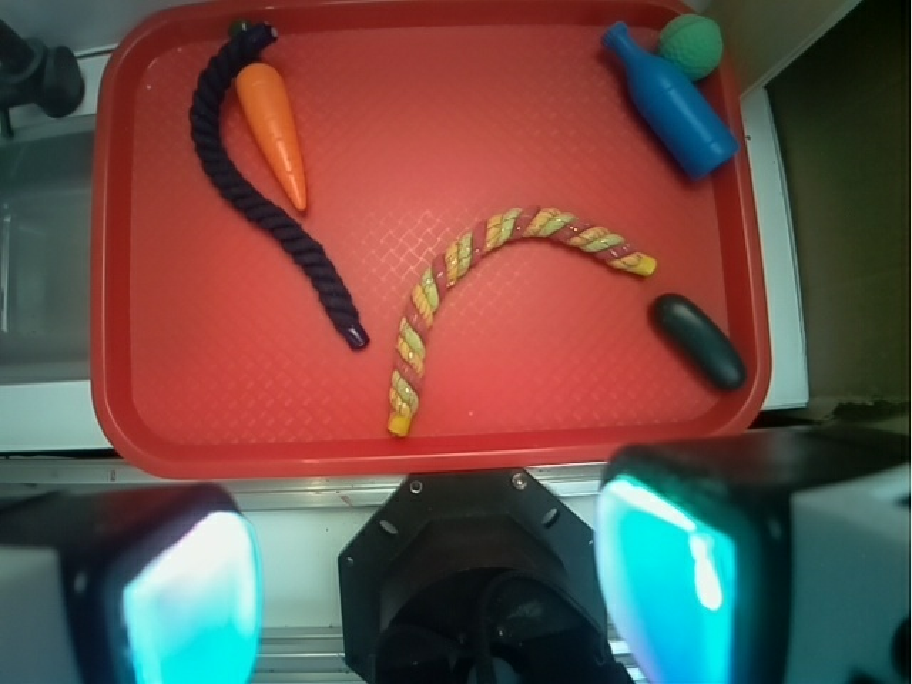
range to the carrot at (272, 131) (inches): 11
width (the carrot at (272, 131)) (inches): 1
